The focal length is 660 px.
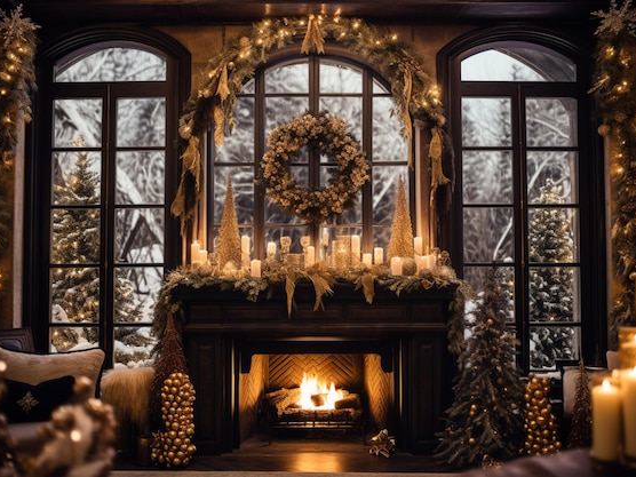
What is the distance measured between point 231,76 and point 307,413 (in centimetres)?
282

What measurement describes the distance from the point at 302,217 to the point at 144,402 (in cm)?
189

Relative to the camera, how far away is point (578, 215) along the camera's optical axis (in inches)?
226

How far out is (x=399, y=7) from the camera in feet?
17.5

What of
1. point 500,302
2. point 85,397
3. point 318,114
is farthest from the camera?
point 318,114

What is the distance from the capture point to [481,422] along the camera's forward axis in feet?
14.9

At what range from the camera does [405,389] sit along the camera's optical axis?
4.87m

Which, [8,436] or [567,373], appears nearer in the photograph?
[8,436]

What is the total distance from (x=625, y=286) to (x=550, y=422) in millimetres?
1487

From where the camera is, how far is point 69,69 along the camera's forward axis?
21.0ft

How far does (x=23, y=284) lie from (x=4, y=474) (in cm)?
443

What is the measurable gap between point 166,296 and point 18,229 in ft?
5.17

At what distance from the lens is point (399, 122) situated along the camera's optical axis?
18.7 feet

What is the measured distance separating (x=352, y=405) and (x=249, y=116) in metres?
2.63

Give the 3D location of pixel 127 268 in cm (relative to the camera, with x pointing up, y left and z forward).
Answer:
(-26, 165, 572)

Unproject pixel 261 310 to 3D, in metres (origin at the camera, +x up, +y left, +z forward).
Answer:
(-0.53, 0.42, 4.88)

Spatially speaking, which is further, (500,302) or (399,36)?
(399,36)

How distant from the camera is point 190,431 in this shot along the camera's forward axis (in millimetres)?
4622

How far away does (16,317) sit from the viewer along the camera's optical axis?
5.46 meters

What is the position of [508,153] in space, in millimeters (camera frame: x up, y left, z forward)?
(741, -1668, 5783)

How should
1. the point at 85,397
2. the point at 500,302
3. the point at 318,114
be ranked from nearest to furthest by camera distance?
the point at 85,397
the point at 500,302
the point at 318,114

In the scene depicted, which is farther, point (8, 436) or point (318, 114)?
point (318, 114)

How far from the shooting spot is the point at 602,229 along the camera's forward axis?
557cm
